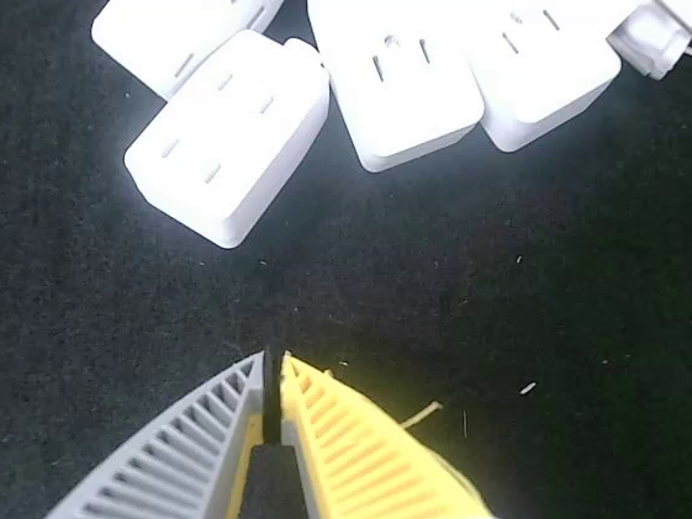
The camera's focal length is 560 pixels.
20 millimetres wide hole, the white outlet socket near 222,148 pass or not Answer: no
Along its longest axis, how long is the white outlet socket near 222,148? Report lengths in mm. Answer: 52
